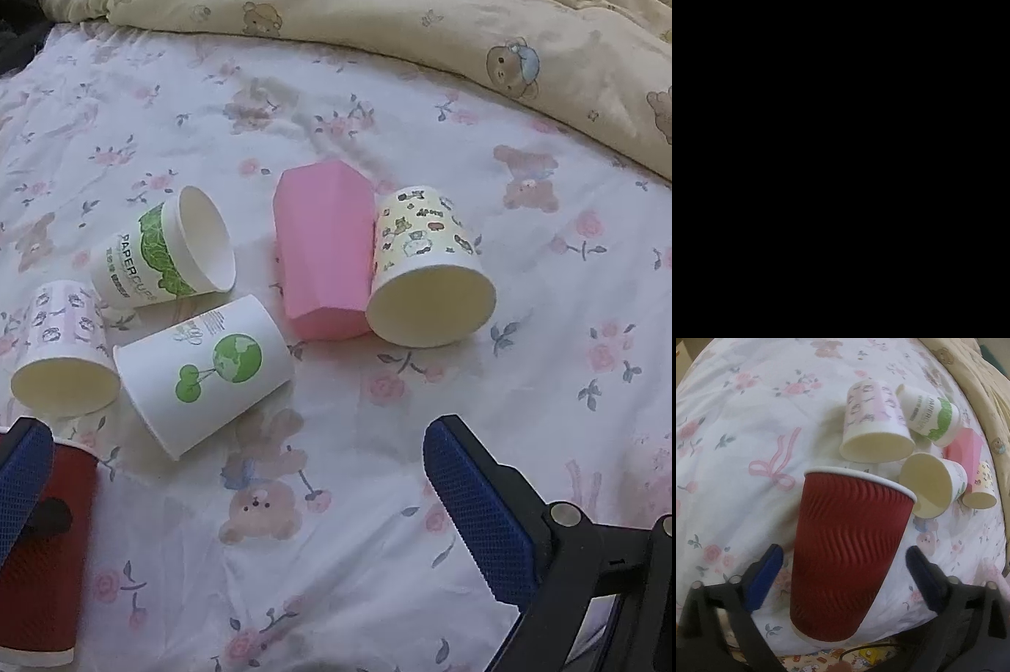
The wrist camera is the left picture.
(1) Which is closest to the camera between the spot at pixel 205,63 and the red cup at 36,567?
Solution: red cup at 36,567
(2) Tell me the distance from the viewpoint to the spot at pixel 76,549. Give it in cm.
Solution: 20
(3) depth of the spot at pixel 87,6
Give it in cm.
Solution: 56
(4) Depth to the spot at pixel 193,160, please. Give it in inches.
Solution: 15
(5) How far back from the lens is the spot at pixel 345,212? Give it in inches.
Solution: 10
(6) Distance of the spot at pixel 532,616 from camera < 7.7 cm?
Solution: yes
